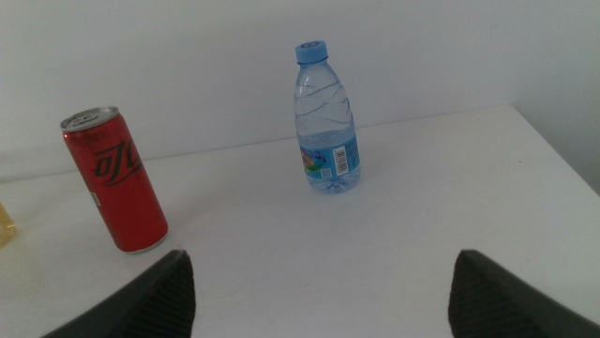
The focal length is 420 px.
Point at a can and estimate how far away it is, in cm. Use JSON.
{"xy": [115, 178], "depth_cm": 41.1}
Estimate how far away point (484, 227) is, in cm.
38.7
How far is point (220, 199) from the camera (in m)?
0.530
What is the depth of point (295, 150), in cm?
61.3
